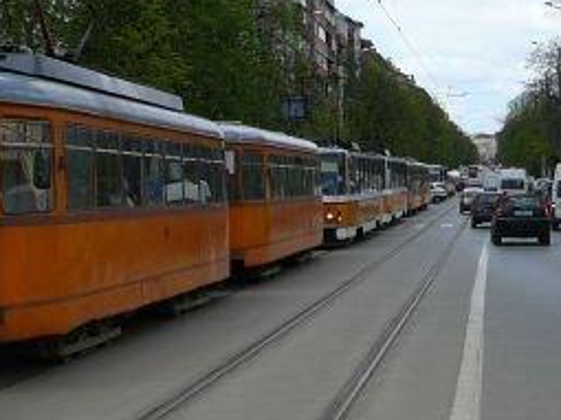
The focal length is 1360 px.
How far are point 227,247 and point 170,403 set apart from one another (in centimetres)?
1110

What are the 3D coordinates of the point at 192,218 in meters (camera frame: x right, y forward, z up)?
(-1.27, 19.63, -0.13)

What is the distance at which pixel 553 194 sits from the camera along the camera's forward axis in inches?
2285

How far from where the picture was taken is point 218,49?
47325mm

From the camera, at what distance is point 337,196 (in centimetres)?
3974

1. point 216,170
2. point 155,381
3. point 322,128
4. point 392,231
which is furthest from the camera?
point 322,128

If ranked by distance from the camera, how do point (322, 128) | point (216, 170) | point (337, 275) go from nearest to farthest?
1. point (216, 170)
2. point (337, 275)
3. point (322, 128)

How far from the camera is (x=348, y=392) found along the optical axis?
12.0m

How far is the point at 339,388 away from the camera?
1226 cm

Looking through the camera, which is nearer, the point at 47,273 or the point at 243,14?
the point at 47,273

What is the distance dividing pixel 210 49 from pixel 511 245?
12.3 metres

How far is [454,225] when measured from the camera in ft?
205

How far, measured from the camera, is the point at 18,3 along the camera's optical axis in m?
29.5

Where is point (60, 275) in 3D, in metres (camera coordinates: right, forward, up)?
(-2.20, 13.63, -0.66)

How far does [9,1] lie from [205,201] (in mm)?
11551

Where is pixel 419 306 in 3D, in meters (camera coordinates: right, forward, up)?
(2.09, 20.61, -1.46)

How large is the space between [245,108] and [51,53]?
31.9 m

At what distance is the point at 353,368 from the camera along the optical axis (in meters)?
13.6

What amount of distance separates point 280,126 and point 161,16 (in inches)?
858

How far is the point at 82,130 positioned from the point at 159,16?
2440 centimetres

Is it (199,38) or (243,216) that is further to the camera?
(199,38)

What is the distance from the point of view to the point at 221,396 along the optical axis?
39.1 ft

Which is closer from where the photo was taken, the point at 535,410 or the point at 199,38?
the point at 535,410
